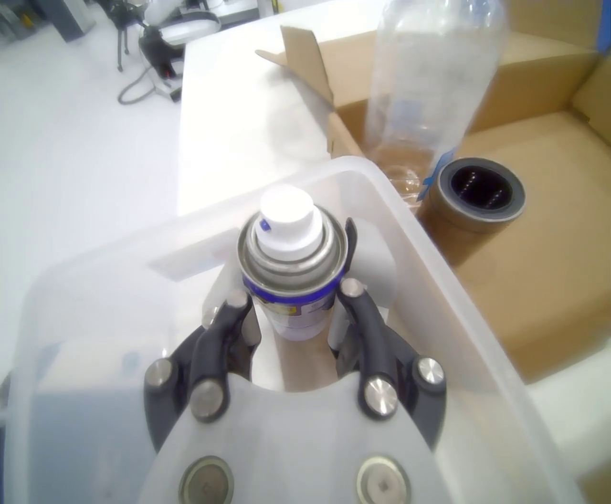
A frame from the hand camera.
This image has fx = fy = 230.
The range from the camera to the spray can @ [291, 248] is 8 cm.
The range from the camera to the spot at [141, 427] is 16 cm.
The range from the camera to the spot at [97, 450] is 16 cm.
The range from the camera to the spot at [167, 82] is 192 cm.
